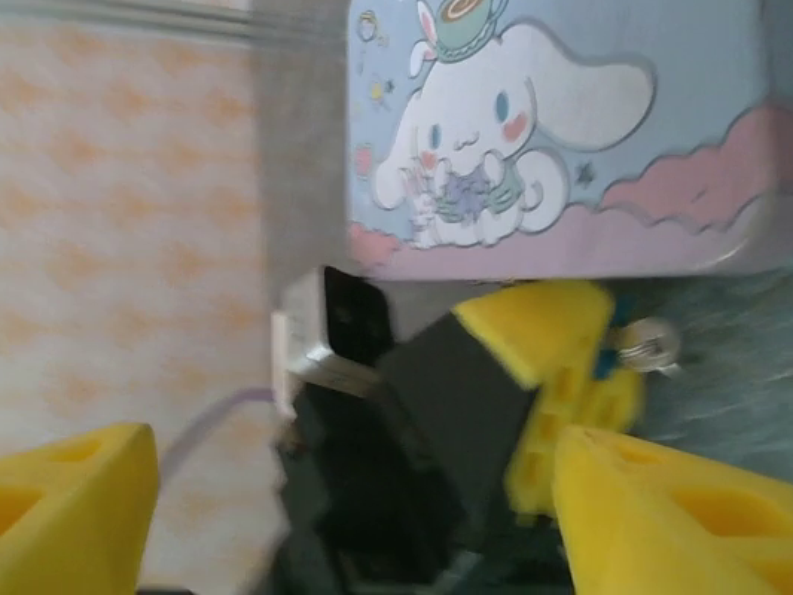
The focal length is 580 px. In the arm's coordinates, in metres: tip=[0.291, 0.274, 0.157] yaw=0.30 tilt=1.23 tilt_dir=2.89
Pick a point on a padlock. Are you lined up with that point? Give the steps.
Padlock: pixel (646, 345)
Spot straight below the gripper: (635, 413)
Gap right in the picture: about -0.029 m
Gap up in the picture: about 0.009 m
Picture right, in the arm's axes = (cos(yaw), sin(yaw)) = (cos(0.30), sin(0.30)) = (0.955, 0.296)
Picture up, in the arm's axes = (-sin(yaw), cos(yaw)) = (-0.296, 0.955)
Move = gap right * picture right + gap up * picture up = -0.029 * (0.955, 0.296) + 0.009 * (-0.296, 0.955) = (-0.030, 0.000) m
Target = tip + move = (0.291, 0.274) + (-0.030, 0.000) = (0.261, 0.274) m
Distance to move = sqrt((-0.030)^2 + 0.000^2) = 0.030 m
Lined up (within 0.02 m)? 0.030 >= 0.02, so no
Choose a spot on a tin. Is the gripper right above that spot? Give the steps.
Tin: pixel (572, 104)
Spot straight below the gripper: (635, 413)
Gap right in the picture: about -0.015 m
Gap up in the picture: about 0.067 m
Picture right, in the arm's axes = (cos(yaw), sin(yaw)) = (cos(0.30), sin(0.30)) = (0.955, 0.296)
Picture up, in the arm's axes = (-sin(yaw), cos(yaw)) = (-0.296, 0.955)
Move = gap right * picture right + gap up * picture up = -0.015 * (0.955, 0.296) + 0.067 * (-0.296, 0.955) = (-0.034, 0.060) m
Target = tip + move = (0.291, 0.274) + (-0.034, 0.060) = (0.257, 0.334) m
Distance to move = sqrt((-0.034)^2 + 0.060^2) = 0.069 m
Lined up (within 0.02 m)? 0.069 >= 0.02, so no
